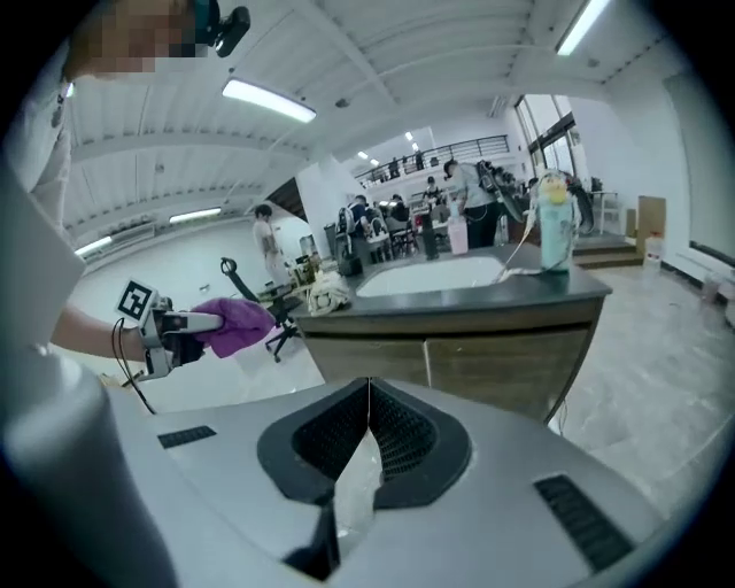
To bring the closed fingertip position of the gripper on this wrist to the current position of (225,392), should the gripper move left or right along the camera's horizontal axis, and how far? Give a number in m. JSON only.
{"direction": "left", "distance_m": 1.329}

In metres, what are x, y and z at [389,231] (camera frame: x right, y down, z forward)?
(0.411, -1.276, 3.401)

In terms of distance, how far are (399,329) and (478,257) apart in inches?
15.72

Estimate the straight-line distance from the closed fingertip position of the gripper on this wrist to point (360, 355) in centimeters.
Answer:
38.8

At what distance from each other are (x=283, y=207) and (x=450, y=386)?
5547 mm

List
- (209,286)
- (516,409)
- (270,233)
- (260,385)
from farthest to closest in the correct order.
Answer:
(209,286) → (270,233) → (260,385) → (516,409)

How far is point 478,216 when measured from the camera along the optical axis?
69.15 inches

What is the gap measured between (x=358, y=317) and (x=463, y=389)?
0.337 meters

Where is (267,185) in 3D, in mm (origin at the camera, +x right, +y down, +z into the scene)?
(-2503, -2654, 3473)

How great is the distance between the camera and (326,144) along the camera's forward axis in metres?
2.606

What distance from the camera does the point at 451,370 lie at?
1.250 feet

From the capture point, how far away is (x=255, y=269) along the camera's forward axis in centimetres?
454.0

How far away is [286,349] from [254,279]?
3764 millimetres

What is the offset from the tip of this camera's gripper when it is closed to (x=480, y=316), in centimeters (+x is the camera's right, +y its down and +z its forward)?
(21.9, -1.0, 19.2)

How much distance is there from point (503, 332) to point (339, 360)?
44.7 centimetres

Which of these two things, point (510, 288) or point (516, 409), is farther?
point (516, 409)

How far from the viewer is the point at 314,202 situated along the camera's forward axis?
11.031 feet

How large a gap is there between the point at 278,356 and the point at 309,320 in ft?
5.193

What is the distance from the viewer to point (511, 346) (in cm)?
29.7

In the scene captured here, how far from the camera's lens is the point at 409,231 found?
10.882 ft

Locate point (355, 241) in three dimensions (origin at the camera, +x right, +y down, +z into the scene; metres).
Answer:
(-0.216, -0.799, 2.579)

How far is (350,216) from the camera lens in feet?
7.911

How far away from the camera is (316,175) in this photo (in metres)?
3.057

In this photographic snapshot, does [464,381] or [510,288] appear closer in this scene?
[510,288]

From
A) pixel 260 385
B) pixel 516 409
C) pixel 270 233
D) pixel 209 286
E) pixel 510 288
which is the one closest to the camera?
pixel 510 288

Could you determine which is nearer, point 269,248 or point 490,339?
point 490,339

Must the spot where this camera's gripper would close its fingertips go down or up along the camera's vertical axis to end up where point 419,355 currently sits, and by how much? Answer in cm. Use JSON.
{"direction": "down", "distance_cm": 9.5}
